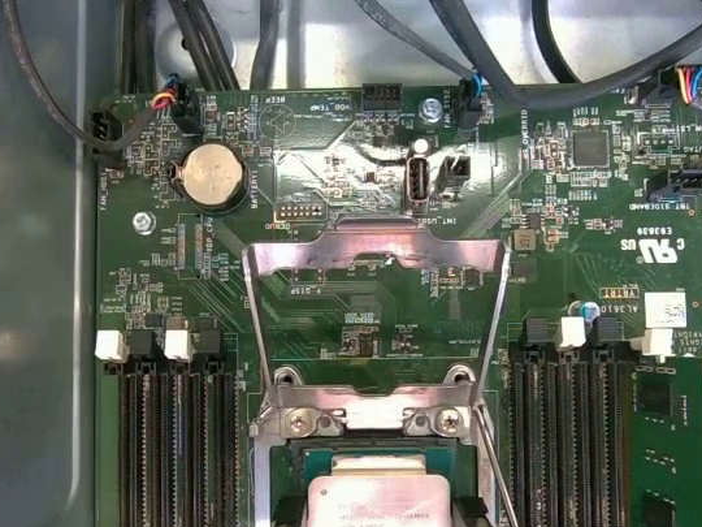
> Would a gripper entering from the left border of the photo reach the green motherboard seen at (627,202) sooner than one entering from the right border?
No
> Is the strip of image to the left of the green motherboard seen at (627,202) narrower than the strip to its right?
No
